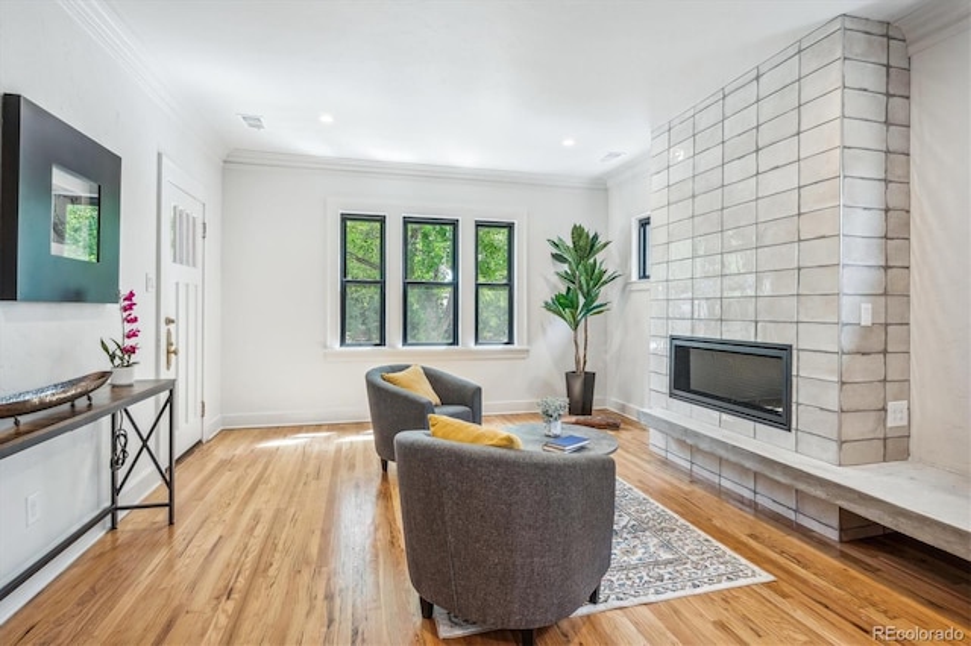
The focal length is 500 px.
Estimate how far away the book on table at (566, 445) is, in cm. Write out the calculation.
Opposite edges: (542, 446), (589, 442)
Real size: about 25.0 cm
Size in the image = sqrt((589 - 542)^2 + (446 - 442)^2) = 47 px
Depth = focal length * real size / size in the image = 500 * 25.0 / 47 = 266.0 cm
